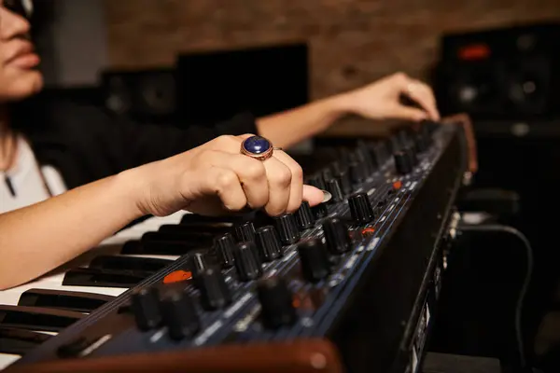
Depth to the piano key @ (63,299), please.
27.5 inches.
